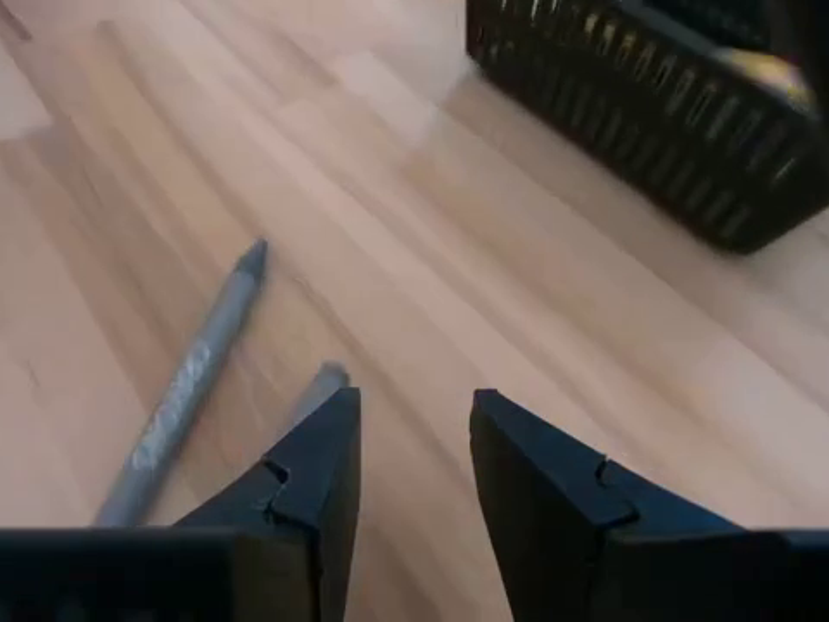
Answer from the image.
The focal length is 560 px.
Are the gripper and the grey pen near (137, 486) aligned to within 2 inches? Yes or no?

No.

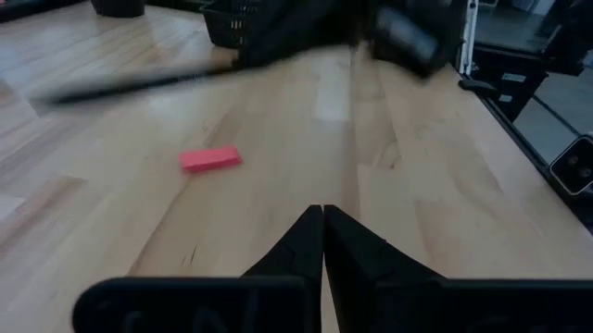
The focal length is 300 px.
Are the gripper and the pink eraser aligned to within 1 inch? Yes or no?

No.

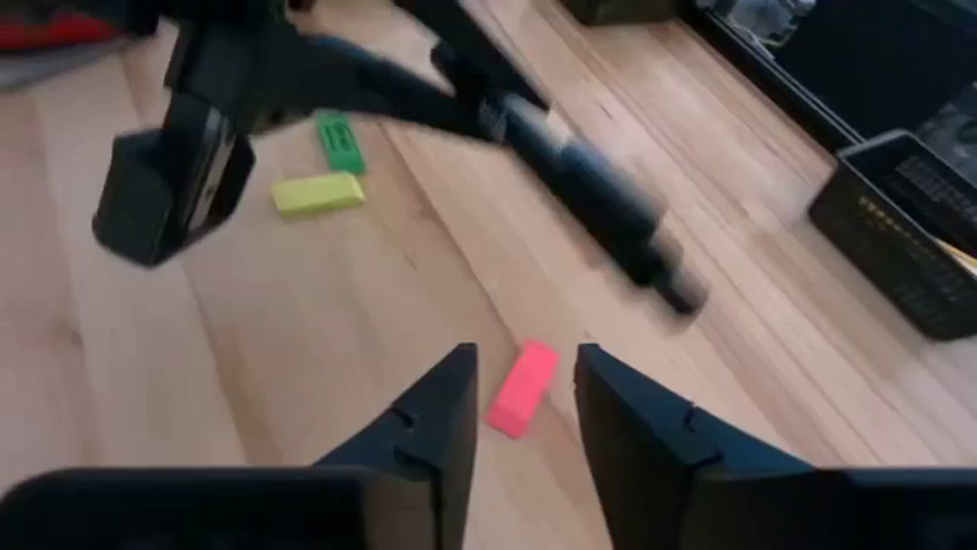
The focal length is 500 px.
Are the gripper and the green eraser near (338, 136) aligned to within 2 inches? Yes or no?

No.

